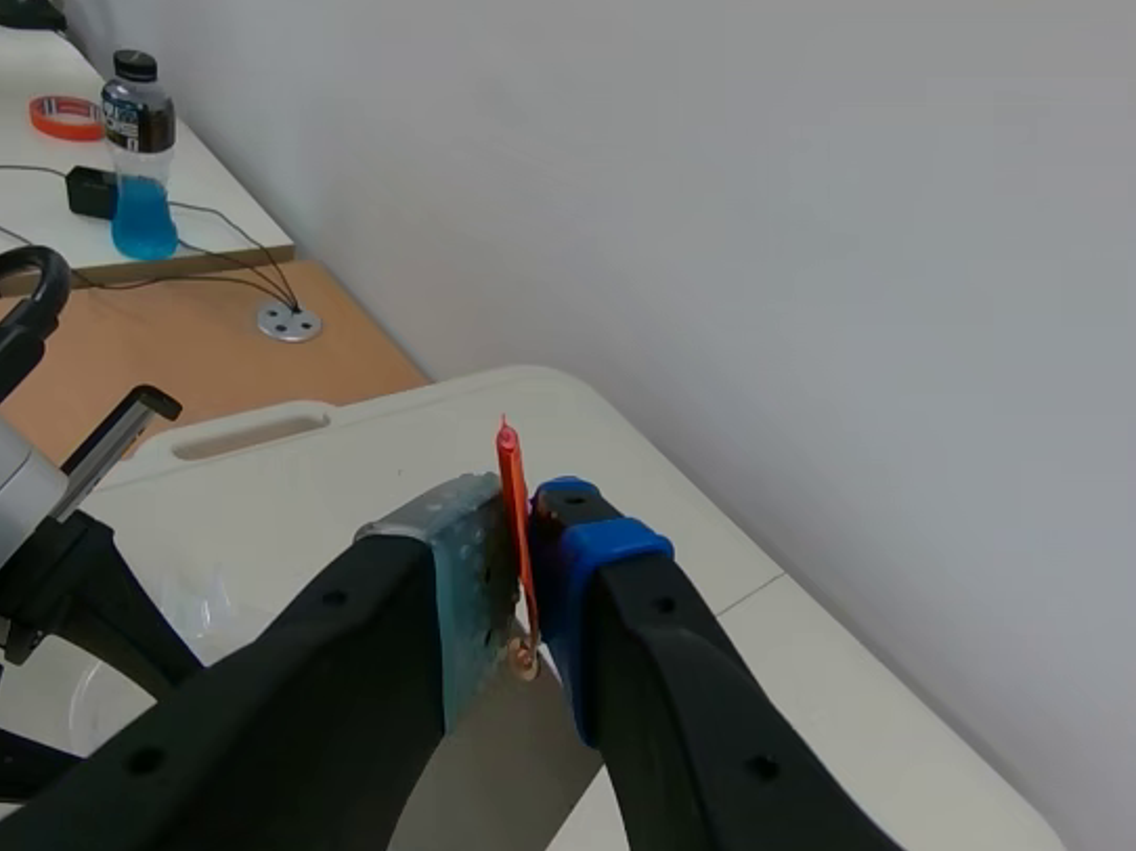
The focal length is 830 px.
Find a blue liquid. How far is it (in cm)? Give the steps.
Pixel: (141, 223)
Edge pixels: (144, 179), (144, 258)
Size in the image = 258 − 179 = 79 px
True size ≈ 9.3 cm
Depth = focal length × true size / size in the image = 830 × 9.3 / 79 = 97.7 cm
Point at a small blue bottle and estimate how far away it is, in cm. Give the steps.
Pixel: (137, 105)
Edge pixels: (138, 50), (141, 258)
Size in the image = √((141 − 138)² + (258 − 50)²) = 208 px
True size ≈ 22.7 cm
Depth = focal length × true size / size in the image = 830 × 22.7 / 208 = 90.6 cm
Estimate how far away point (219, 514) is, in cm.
48.9
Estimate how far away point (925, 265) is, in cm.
54.4
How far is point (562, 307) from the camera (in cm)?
79.5
